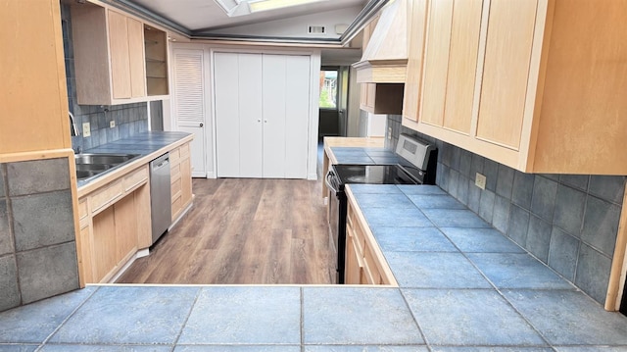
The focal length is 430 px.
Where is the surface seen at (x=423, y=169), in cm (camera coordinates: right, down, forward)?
(74, -5, 288)

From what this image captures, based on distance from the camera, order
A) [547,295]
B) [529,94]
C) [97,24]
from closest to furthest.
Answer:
[529,94] < [547,295] < [97,24]

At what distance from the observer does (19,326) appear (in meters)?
1.15

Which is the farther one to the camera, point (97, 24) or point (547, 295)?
point (97, 24)

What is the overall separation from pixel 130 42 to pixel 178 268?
6.95 ft

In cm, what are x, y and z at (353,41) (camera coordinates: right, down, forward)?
(55, -186, 596)

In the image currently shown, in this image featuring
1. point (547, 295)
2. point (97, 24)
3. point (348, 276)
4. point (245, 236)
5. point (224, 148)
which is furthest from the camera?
point (224, 148)

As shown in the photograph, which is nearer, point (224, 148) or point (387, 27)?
point (387, 27)

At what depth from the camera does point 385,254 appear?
65.4 inches

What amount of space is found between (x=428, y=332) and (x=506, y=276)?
500mm

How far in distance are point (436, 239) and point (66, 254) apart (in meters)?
1.38

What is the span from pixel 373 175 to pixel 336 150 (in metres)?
1.19

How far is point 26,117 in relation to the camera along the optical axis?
1.21 meters

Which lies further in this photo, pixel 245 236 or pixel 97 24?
pixel 245 236

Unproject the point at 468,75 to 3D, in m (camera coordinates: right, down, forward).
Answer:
(0.56, -0.36, 1.56)

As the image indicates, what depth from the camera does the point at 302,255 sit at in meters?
3.89

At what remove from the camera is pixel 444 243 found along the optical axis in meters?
1.79

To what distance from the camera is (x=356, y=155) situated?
13.1ft

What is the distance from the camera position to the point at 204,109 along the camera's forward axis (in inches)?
261

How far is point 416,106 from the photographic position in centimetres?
221

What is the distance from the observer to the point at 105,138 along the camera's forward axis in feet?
13.6

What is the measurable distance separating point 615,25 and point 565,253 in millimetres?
755

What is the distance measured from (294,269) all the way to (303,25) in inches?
164
